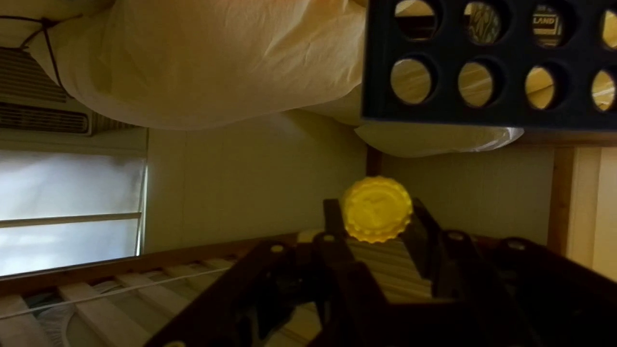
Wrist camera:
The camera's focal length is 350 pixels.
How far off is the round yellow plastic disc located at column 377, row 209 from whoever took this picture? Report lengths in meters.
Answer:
It's 0.153 meters away.
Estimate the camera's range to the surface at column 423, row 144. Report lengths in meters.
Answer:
It's about 1.619 meters away.
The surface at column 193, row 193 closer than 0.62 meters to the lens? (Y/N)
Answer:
N.
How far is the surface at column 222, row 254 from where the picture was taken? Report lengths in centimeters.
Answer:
Its depth is about 138.6 centimeters.
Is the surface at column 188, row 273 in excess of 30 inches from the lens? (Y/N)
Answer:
Y.
